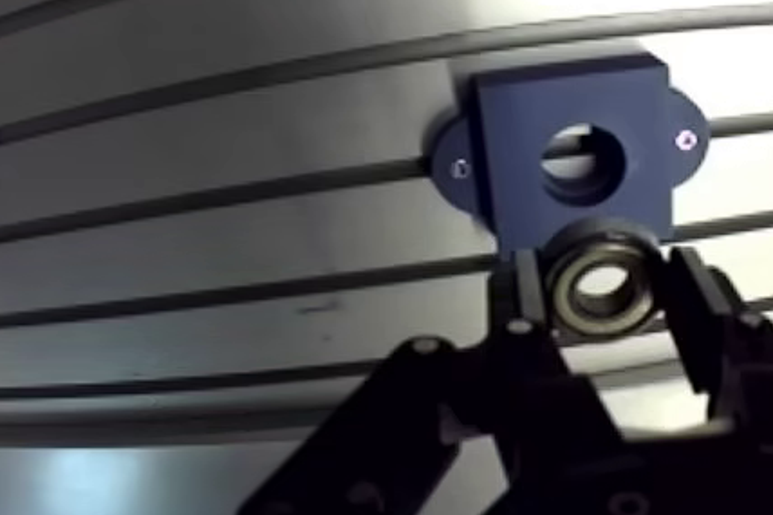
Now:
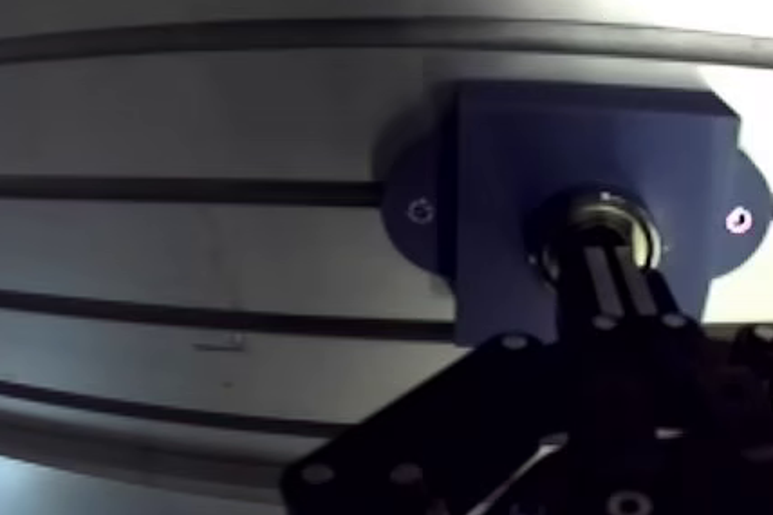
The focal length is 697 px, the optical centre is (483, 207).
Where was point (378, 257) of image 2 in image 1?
[433, 212]
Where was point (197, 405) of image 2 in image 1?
[302, 362]
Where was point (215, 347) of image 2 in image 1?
[315, 309]
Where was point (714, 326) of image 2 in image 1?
[689, 227]
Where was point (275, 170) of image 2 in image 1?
[350, 160]
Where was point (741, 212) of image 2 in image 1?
[686, 134]
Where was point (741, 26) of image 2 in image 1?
[664, 3]
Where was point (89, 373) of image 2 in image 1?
[208, 355]
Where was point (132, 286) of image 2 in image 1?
[243, 272]
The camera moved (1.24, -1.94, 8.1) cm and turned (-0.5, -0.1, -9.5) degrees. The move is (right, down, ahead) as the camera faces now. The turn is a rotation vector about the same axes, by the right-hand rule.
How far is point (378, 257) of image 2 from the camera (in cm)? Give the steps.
Match in image 1: (433, 212)
Lens distortion: small
Corrected for the turn = (433, 212) rotated by (0.5, 0.1, 9.5) degrees = (435, 198)
Disparity in y = 198 − 257 = -59 px
Pixels from centre = 198 − 207 = -9 px
Depth = (focal length × move down − pixels from centre × move ahead) / disparity = (697 × (-1.94) − (-9) × 8.1) / (-59) = (-1352.18 − (-72.9)) / (-59) = -1279.28 / (-59) = 21.7 cm
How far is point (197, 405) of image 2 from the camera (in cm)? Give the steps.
Match in image 1: (302, 362)
Lens distortion: too large to triangulate
Estimated depth ≈ 24.8 cm
